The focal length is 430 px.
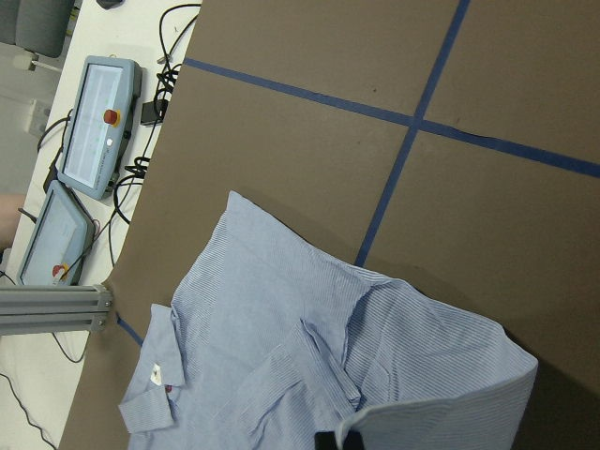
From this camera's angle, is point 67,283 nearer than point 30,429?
Yes

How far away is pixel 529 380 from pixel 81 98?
1046 mm

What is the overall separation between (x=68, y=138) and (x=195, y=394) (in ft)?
2.45

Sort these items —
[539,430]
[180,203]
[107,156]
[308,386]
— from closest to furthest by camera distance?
1. [539,430]
2. [308,386]
3. [180,203]
4. [107,156]

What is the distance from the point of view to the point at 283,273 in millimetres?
470

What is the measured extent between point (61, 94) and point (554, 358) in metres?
1.24

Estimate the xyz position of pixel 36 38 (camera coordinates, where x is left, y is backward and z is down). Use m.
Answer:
(1.102, -1.793, -0.768)

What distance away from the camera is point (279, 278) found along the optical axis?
1.552 ft

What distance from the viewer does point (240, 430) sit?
1.586 ft

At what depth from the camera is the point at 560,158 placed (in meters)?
0.33

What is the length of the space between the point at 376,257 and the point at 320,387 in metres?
0.14

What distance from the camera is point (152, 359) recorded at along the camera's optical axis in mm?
602

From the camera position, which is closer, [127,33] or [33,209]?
[127,33]

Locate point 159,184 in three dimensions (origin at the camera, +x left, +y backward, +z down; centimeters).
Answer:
(21.1, -64.6, -5.9)

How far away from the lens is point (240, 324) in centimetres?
50.6

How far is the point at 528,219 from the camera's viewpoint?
1.109 ft

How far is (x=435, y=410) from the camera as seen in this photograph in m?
0.20

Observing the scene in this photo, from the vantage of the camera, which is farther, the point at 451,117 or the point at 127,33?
the point at 127,33

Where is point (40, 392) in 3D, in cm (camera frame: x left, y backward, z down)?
(61.0, -101.2, 39.6)

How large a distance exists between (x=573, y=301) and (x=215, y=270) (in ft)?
1.26

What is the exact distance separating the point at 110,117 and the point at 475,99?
0.74 metres

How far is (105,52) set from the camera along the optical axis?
1017 mm

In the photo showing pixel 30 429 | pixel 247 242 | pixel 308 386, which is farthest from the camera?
pixel 30 429
